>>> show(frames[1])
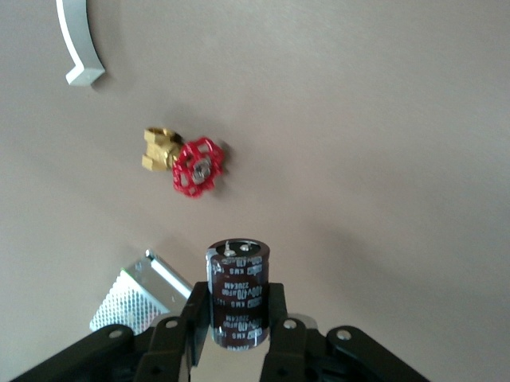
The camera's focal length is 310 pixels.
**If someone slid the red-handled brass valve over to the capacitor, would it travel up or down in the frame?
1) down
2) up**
1)

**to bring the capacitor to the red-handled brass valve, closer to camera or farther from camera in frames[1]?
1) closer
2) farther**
2)

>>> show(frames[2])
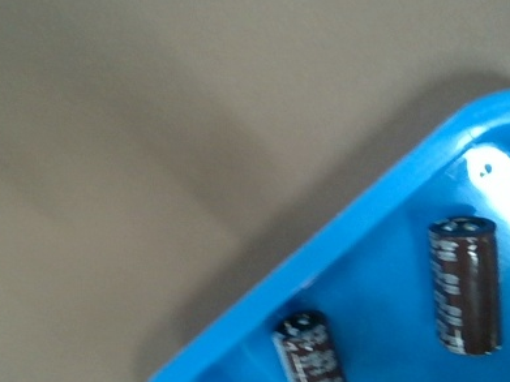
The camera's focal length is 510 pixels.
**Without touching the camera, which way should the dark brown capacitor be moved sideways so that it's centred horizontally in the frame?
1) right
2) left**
2)

